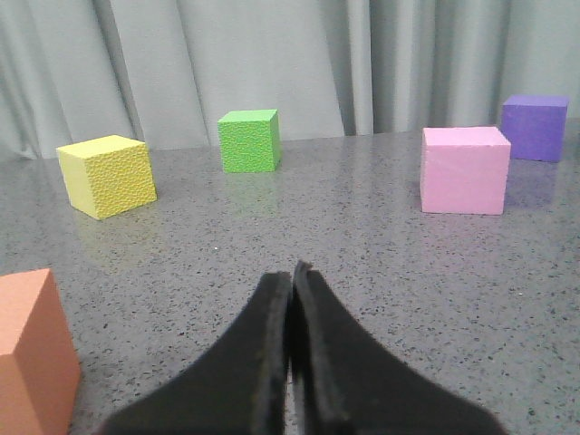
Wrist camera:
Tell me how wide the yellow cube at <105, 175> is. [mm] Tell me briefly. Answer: The true width of the yellow cube at <105, 175> is 87 mm.
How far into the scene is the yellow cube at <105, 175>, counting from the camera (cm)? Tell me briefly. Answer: In this image, the depth of the yellow cube at <105, 175> is roughly 40.2 cm.
